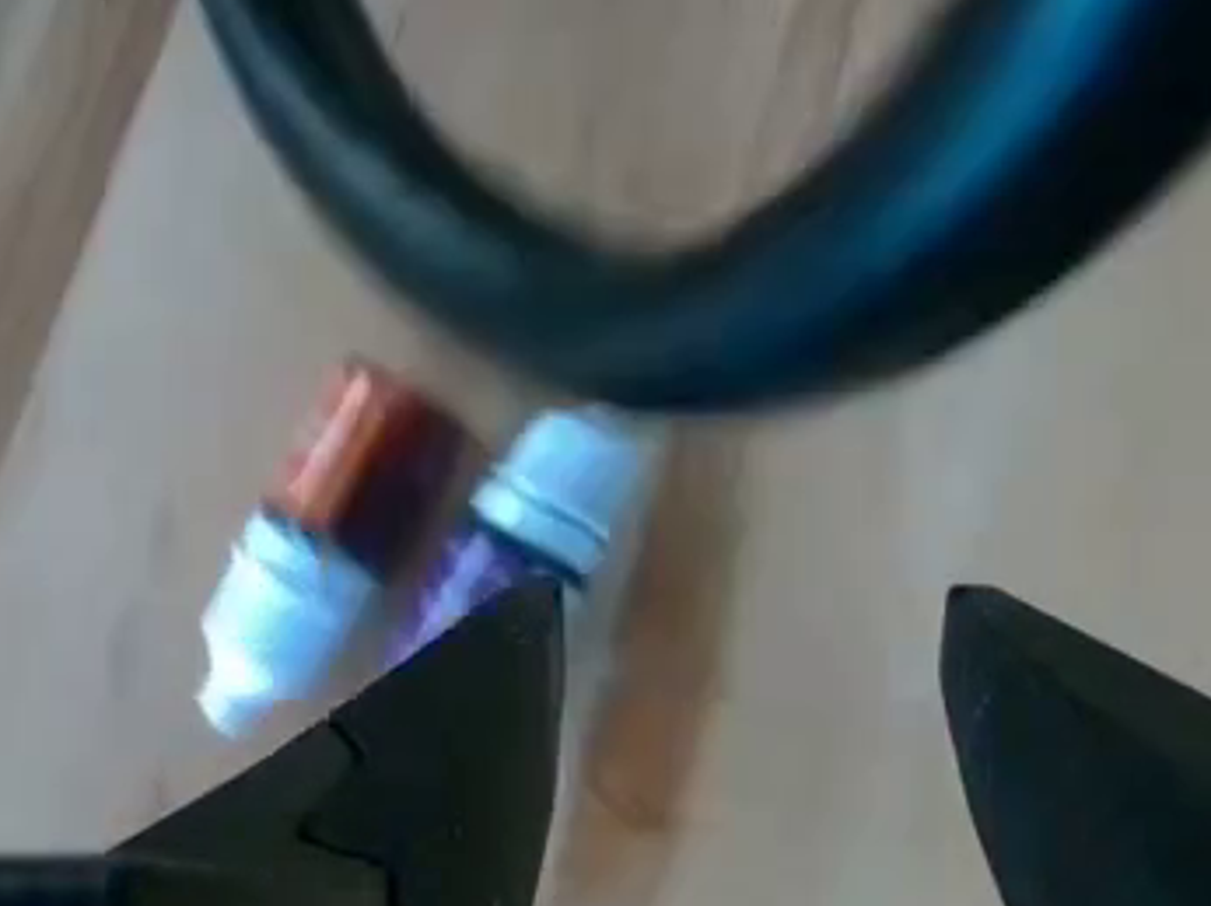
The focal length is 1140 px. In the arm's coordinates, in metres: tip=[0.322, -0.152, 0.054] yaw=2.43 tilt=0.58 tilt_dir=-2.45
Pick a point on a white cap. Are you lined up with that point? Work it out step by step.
White cap: pixel (561, 487)
Spot straight below the gripper: (710, 659)
Offset right in the picture ~ -0.020 m
Offset up in the picture ~ 0.021 m
Picture right, in the arm's axes = (cos(yaw), sin(yaw)) = (cos(2.43), sin(2.43)) = (-0.757, 0.653)
Picture up, in the arm's axes = (-sin(yaw), cos(yaw)) = (-0.653, -0.757)
Move = offset right * picture right + offset up * picture up = -0.020 * (-0.757, 0.653) + 0.021 * (-0.653, -0.757) = (0.001, -0.029) m
Target = tip + move = (0.322, -0.152) + (0.001, -0.029) = (0.323, -0.181) m
Distance to move = sqrt(0.001**2 + (-0.029)**2) = 0.029 m
Lined up (within 0.02 m)? 0.029 >= 0.02, so no
